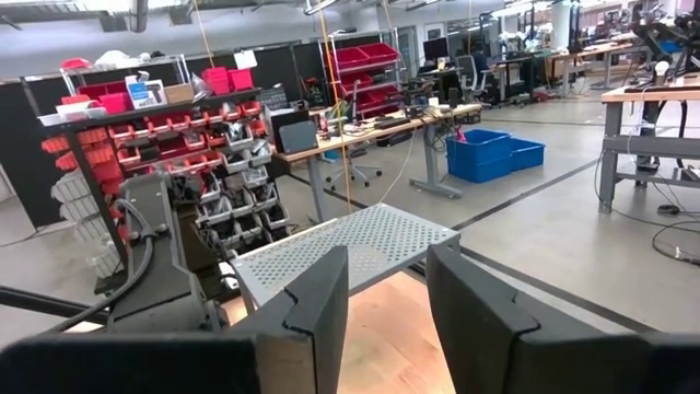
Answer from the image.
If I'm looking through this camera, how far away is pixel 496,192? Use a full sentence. Pixel 496,192 lies at roughly 3.01 m from the camera.
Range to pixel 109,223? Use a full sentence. The scene depth at pixel 109,223 is 2.46 m.
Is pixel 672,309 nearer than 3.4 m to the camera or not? Yes.
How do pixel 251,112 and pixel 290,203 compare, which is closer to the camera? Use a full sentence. Of pixel 251,112 and pixel 290,203, the lower depth value goes to pixel 251,112.
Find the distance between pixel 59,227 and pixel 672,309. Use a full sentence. Pixel 59,227 and pixel 672,309 are 5.21 m apart.
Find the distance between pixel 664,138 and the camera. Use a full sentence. Seen from the camera, pixel 664,138 lies at a depth of 2.13 m.
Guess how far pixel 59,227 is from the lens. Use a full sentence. In this image, the depth of pixel 59,227 is roughly 3.89 m.
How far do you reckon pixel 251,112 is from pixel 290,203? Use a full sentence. The vector from pixel 251,112 to pixel 290,203 has a length of 1.40 m.
